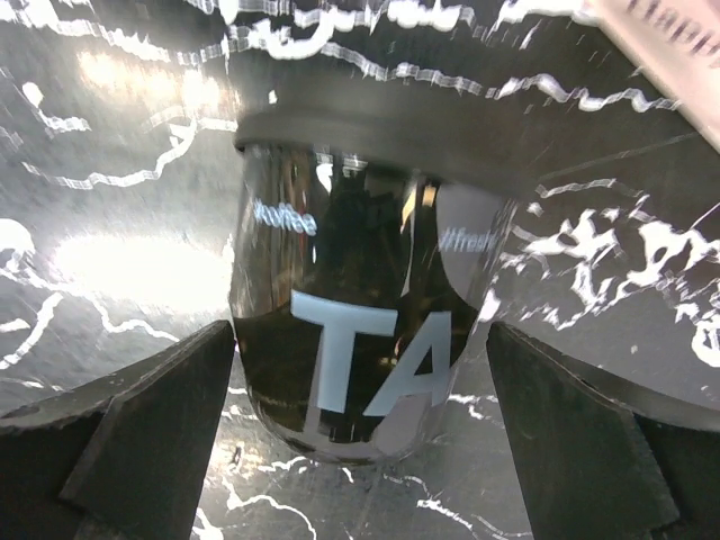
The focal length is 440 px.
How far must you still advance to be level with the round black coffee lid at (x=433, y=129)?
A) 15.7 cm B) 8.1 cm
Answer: B
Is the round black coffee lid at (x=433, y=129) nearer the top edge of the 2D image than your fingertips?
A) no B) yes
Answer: B
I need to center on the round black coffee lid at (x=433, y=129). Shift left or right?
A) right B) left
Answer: A
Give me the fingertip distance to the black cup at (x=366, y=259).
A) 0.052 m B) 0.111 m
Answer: A
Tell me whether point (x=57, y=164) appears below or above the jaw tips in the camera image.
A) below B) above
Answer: B
